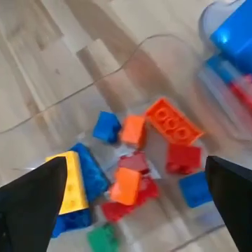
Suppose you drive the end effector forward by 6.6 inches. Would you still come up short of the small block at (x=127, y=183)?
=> No.
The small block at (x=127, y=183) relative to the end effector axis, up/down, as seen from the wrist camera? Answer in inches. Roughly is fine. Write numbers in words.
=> Down three inches.
